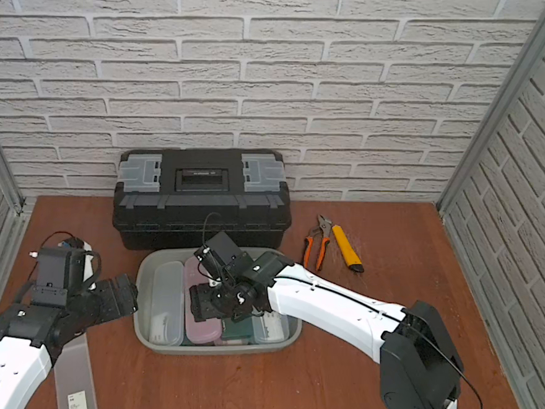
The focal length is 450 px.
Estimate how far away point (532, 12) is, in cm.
87.4
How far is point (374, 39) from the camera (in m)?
0.919
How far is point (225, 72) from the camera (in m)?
0.980
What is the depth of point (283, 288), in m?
0.619
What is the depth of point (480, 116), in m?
1.061
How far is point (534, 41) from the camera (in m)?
0.898
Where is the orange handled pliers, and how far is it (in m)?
(323, 226), 1.171 m
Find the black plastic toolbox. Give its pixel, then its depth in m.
(210, 196), 0.998 m
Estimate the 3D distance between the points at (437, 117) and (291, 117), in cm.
34.6
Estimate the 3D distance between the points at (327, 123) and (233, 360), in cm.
60.3
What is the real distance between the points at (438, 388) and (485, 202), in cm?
75.6
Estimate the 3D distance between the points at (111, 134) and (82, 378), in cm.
58.2
